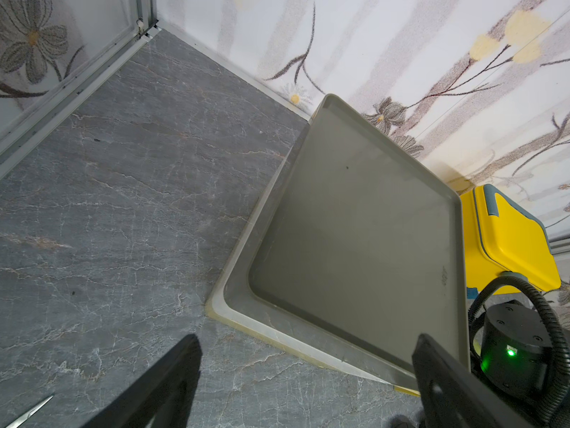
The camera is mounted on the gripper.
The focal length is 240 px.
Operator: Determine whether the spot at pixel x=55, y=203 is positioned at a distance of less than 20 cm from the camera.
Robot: No
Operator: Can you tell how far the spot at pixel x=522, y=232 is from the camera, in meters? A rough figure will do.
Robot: About 0.45 m
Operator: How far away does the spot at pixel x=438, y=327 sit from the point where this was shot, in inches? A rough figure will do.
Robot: About 8 in
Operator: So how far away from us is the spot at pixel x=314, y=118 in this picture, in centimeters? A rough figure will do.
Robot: About 21 cm
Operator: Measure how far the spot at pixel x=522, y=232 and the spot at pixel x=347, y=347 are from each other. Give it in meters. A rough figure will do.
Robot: About 0.53 m
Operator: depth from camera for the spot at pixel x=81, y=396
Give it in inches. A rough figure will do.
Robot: About 10 in
